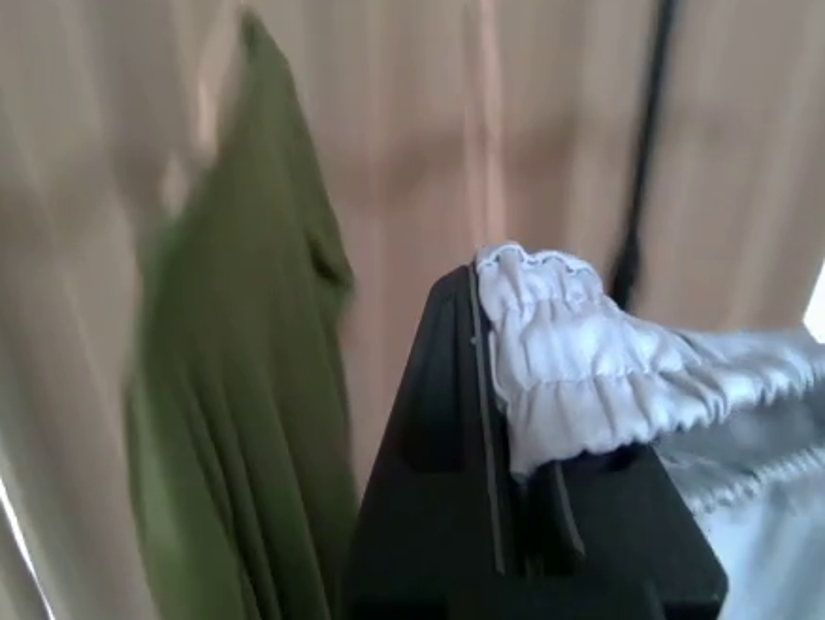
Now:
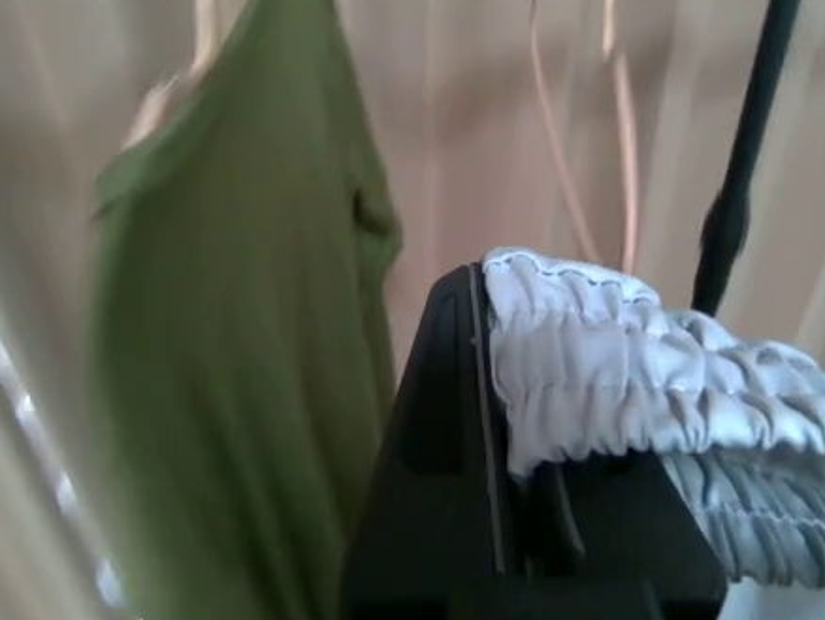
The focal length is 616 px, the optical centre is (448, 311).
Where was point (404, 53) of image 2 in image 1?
[350, 130]
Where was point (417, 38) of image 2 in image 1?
[361, 117]
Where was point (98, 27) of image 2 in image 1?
[82, 109]
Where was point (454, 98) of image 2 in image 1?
[395, 168]
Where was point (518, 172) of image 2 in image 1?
[453, 230]
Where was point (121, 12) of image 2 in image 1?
[102, 97]
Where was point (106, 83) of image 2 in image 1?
[86, 157]
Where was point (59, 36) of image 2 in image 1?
[46, 117]
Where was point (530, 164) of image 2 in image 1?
[463, 223]
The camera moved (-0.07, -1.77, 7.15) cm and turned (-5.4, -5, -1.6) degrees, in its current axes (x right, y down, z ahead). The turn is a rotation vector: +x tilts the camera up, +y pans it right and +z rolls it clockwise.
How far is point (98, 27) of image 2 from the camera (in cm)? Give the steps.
Same point in image 1: (82, 109)
Lens distortion: small
With the camera's turn undone = (82, 109) rotated by (5.4, 5, 1.6) degrees = (146, 44)
Parallax in x = 146 − 98 = 48 px
Pixels from centre = 146 − 448 = -302 px
Depth = (focal length × move right − pixels from centre × move ahead) ÷ parallax = (616 × (-0.07) − (-302) × 7.15) ÷ 48 = (-43.12 − (-2159.3)) ÷ 48 = 2116.18 ÷ 48 = 44.1 cm
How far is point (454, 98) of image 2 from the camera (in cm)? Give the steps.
Same point in image 1: (395, 168)
Lens distortion: small
With the camera's turn undone = (395, 168) rotated by (5.4, 5, 1.6) degrees = (453, 105)
Parallax in y = 105 − 98 = 7 px, too small to triangulate
Depth ≈ 57.9 cm
